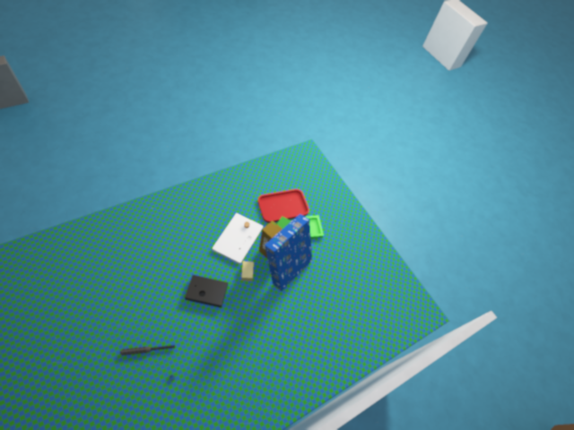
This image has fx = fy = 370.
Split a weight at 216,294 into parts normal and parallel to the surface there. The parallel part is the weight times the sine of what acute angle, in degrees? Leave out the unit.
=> 0
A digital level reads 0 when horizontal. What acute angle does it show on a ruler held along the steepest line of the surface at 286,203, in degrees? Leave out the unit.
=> 0
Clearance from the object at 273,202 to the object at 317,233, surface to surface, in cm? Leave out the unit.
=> 0.9
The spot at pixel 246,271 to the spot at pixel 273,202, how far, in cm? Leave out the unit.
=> 27.7
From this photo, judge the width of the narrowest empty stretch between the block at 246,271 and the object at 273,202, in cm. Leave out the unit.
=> 15.9
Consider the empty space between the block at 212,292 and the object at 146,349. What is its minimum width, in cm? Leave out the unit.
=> 12.4
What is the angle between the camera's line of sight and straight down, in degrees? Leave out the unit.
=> 33
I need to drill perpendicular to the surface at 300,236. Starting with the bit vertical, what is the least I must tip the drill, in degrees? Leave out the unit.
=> 73
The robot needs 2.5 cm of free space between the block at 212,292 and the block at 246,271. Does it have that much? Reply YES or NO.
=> YES
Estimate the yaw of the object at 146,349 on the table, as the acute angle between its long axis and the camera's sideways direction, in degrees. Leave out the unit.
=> 8
